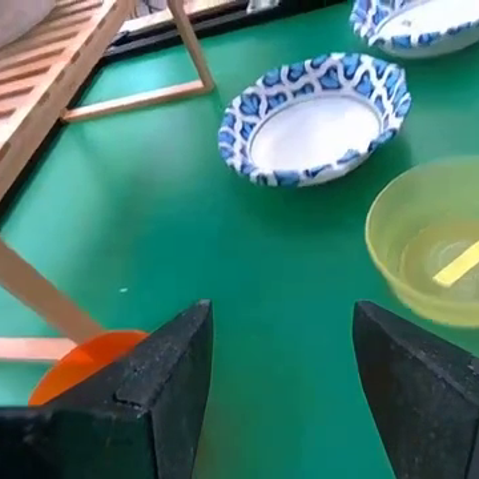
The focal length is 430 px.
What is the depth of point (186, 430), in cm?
8.0
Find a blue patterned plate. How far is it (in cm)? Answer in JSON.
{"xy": [322, 111], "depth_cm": 46.3}
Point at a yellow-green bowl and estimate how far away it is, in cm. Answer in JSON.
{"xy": [475, 225], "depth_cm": 31.0}
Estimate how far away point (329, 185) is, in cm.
40.8
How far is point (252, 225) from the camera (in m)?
0.410
